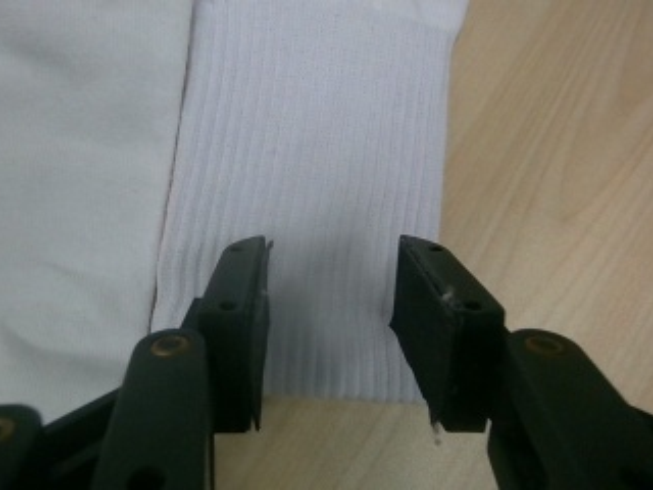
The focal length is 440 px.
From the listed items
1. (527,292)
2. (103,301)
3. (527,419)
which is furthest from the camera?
(527,292)

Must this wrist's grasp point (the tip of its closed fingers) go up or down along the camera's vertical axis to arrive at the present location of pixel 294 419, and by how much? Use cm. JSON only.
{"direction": "down", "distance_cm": 3.7}

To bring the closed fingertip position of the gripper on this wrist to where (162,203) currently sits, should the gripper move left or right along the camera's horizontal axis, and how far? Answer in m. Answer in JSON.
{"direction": "left", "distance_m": 0.043}

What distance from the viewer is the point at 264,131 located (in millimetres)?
120

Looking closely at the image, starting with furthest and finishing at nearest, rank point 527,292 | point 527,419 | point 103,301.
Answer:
point 527,292 > point 103,301 > point 527,419

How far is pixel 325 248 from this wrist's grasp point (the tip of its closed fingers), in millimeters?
9

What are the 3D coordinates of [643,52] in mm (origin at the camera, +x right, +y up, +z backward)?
(100, 61, -148)

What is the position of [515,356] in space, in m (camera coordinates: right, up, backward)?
(0.028, -0.017, -0.068)

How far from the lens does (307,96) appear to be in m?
0.123

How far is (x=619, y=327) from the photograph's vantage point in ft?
0.447

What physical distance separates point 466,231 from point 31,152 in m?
0.118

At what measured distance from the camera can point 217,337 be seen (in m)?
0.069

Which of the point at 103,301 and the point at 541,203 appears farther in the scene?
the point at 541,203

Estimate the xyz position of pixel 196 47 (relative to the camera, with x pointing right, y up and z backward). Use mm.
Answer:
(-35, 54, -118)

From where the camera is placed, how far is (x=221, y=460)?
10.8cm

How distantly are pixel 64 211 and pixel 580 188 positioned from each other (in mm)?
145

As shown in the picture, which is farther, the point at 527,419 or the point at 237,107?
the point at 237,107

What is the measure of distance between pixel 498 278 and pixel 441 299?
0.195 ft

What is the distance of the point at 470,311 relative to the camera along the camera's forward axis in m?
0.072

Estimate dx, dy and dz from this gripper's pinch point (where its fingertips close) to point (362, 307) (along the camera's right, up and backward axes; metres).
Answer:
(0.009, -0.009, -0.007)

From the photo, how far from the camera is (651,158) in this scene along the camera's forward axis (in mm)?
145

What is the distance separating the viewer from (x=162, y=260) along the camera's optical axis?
4.34 inches

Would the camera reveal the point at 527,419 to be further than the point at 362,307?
No

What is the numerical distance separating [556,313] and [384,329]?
2.02 inches

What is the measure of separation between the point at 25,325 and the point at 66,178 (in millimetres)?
38

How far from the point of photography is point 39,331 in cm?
10.2

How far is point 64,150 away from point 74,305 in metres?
0.040
